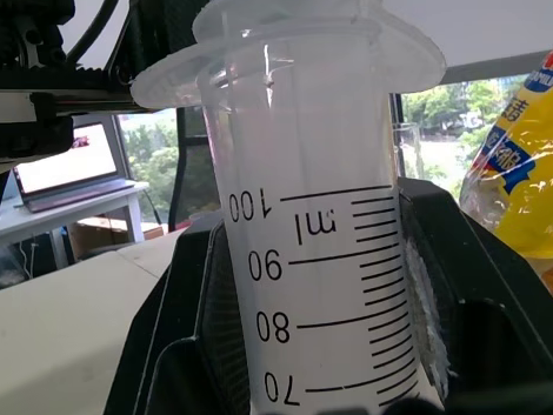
(1) I'd like the distance from the camera to the spot at pixel (x=330, y=164). Use cm. Number only.
Solution: 7.6
(2) 5 cm — is the spot at pixel (x=353, y=71) closer than that to the camera? Write 1 for yes and 0 for no.
Solution: 0
(3) Let me know the depth of the spot at pixel (x=293, y=318). Use cm. Number only.
Solution: 7.8
(4) Estimate the camera's range to the spot at pixel (x=284, y=370). Use cm. Number only.
Solution: 8.0
